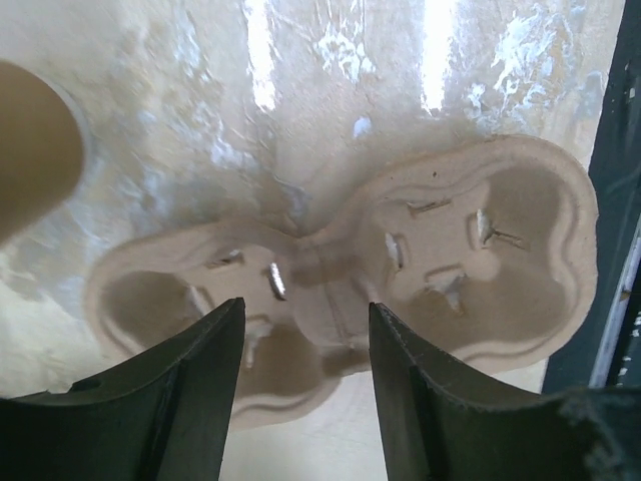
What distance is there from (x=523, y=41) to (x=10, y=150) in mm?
196

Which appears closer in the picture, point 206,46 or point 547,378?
point 206,46

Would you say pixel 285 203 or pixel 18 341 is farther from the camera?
pixel 18 341

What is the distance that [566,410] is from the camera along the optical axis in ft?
0.114

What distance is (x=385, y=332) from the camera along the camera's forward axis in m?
0.110

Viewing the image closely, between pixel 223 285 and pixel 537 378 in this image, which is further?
pixel 537 378

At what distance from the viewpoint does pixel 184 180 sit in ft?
0.615

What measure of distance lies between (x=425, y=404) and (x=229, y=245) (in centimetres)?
10.9

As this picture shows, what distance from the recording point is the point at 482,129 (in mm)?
177

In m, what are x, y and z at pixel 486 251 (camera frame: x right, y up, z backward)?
(0.081, -0.004, -0.197)

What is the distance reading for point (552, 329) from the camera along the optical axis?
0.556 feet

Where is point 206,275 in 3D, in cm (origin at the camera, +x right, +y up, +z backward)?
(-6.3, -1.7, -20.6)

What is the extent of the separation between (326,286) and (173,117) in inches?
4.05

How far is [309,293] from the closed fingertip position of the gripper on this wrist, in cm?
1.4

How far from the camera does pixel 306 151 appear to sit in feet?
0.596

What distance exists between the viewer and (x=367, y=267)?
162 mm

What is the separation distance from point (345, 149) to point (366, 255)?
0.171ft

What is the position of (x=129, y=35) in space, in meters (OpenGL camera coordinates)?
(-0.083, 0.088, -0.163)

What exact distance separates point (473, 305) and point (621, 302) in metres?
0.094

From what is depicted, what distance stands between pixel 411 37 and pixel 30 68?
165mm

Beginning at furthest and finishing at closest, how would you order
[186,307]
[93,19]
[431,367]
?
1. [186,307]
2. [93,19]
3. [431,367]

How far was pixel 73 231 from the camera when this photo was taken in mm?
199

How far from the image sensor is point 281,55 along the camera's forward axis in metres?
0.166

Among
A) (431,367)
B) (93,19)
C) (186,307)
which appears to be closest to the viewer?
(431,367)

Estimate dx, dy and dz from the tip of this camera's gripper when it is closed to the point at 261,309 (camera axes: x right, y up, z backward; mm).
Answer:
(-27, -11, -64)

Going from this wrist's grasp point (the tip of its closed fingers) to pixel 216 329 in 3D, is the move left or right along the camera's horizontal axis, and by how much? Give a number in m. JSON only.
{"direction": "left", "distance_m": 0.022}

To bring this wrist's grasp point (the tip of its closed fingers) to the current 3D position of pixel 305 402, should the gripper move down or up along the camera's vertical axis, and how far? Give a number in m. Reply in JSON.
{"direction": "down", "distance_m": 0.050}
